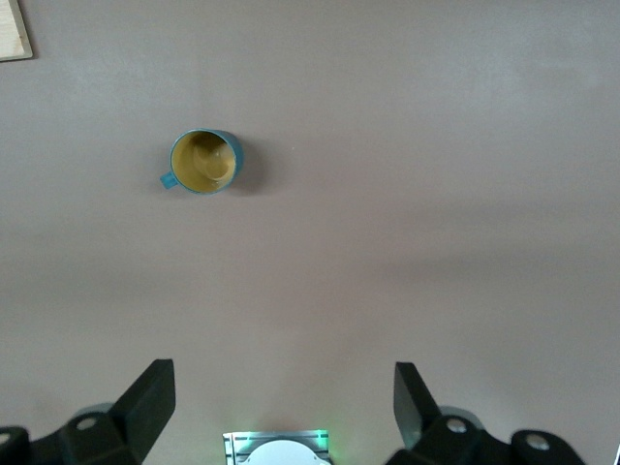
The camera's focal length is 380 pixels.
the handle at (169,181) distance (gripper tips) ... 41.0 cm.
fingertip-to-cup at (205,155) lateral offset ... Left: 14.2 cm.
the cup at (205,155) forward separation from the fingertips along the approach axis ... 40.6 cm.
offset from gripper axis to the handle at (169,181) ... Left: 18.0 cm, up: 9.0 cm.
